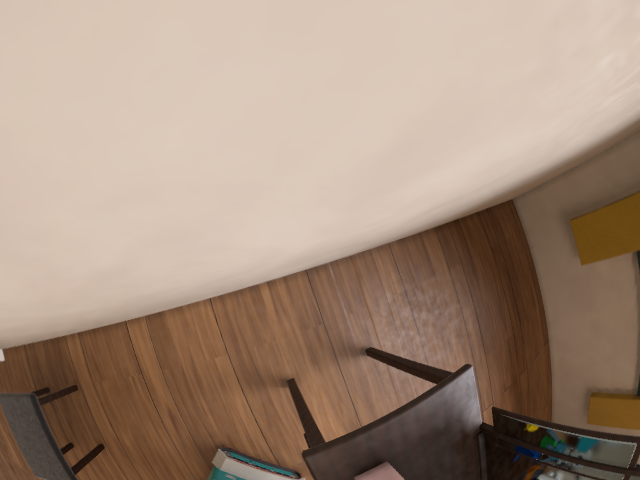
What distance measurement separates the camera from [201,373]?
1.057m

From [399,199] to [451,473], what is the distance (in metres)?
0.888

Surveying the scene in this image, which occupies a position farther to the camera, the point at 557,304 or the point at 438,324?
the point at 557,304

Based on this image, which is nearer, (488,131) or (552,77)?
(552,77)

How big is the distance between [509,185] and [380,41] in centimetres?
103.9

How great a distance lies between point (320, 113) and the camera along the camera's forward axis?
0.461ft

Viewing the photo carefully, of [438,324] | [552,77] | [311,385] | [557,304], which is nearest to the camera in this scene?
[552,77]

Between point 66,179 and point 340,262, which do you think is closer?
point 66,179

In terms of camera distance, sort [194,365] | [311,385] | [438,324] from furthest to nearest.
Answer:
1. [438,324]
2. [311,385]
3. [194,365]

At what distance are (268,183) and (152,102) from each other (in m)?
0.133

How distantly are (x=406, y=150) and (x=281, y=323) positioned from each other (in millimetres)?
1143

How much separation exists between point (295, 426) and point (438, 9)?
1.505 meters

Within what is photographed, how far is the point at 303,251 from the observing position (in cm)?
66.7

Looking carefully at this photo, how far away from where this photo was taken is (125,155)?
0.344 ft

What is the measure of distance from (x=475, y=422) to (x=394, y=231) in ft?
2.514

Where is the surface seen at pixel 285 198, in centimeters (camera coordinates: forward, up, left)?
(26.0, 4.3, 3.6)

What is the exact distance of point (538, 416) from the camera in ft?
4.709

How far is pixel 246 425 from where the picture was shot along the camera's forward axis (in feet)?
3.388

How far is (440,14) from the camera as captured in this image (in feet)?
0.251

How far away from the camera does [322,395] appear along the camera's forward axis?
116.3cm

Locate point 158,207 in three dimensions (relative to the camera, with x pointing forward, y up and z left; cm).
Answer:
(17.5, 2.6, 13.1)

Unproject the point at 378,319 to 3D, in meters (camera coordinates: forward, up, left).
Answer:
(1.334, -0.442, -0.325)

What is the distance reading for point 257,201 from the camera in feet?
0.794
